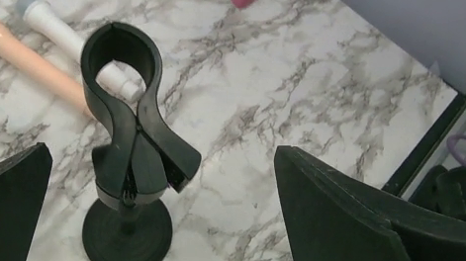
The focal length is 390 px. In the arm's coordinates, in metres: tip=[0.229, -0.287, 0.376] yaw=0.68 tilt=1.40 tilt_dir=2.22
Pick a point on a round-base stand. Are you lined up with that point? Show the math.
Round-base stand: at (123, 248)
Where the gripper would land if lowered vertically: (156, 190)
Error right in the picture ≈ -0.015 m
Error up in the picture ≈ 0.025 m (as if seen from straight overhead; perspective puts the point's pixel below the landing spot)
Picture right, in the arm's axes = (cos(yaw), sin(yaw)) = (cos(0.68), sin(0.68)) = (0.778, 0.629)
Picture up, in the arm's axes = (-sin(yaw), cos(yaw)) = (-0.629, 0.778)
Move = error right * picture right + error up * picture up = -0.015 * (0.778, 0.629) + 0.025 * (-0.629, 0.778) = (-0.027, 0.010) m
New position = tip + move = (0.229, -0.287) + (-0.027, 0.010) = (0.202, -0.277) m
Length of the move = sqrt((-0.027)^2 + 0.010^2) = 0.029 m
Lined up (within 0.02 m)? 0.029 >= 0.02, so no
